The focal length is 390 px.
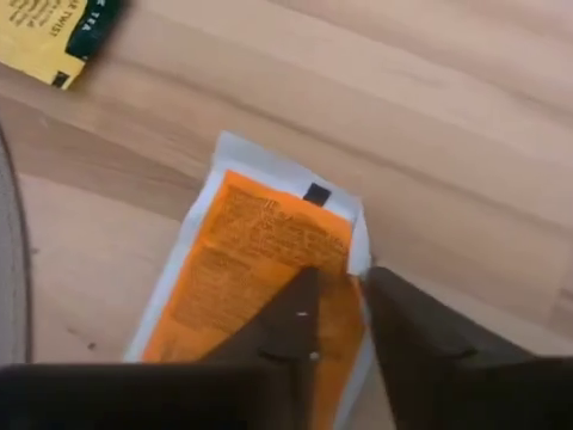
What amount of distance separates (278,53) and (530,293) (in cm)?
10.0

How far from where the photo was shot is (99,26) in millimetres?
127

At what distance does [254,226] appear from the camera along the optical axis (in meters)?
0.11

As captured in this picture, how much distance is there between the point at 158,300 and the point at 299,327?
5.9cm

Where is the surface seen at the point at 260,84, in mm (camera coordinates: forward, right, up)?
(119, -8, 40)

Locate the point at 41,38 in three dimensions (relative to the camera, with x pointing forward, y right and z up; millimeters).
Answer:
(128, -78, 56)

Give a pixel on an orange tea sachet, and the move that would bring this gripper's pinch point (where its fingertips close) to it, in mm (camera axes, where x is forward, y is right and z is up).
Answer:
(248, 256), offset (2, -28, 7)

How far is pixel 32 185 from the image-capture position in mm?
125

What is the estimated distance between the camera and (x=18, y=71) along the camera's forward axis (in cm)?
13.2

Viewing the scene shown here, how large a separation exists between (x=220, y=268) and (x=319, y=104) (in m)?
0.06

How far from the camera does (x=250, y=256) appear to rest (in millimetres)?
110

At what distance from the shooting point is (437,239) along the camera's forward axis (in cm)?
10.5

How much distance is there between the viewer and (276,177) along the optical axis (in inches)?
4.49

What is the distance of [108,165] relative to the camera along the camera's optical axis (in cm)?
12.2

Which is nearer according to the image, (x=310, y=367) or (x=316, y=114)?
(x=310, y=367)

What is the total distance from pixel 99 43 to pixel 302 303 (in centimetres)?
10.9

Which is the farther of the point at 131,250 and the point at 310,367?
the point at 131,250
